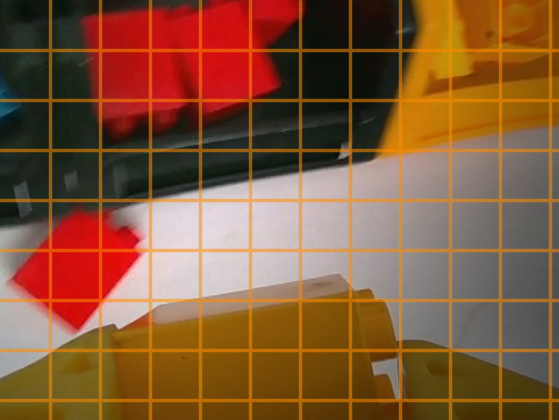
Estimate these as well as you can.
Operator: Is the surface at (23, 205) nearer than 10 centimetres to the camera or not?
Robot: nope
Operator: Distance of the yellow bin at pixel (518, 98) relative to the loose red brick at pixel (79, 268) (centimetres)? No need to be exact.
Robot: 20
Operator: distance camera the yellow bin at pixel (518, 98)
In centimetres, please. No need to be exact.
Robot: 25
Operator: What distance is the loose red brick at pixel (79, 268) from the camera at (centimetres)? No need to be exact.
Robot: 21
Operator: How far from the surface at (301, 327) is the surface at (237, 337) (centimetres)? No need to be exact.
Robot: 1
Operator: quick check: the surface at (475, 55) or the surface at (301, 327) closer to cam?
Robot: surface at (301, 327)
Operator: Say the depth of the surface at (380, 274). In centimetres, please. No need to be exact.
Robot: 27
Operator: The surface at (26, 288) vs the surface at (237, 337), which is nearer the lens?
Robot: surface at (237, 337)
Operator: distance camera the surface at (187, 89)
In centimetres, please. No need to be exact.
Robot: 21
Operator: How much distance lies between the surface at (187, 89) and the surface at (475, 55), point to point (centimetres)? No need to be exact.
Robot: 13
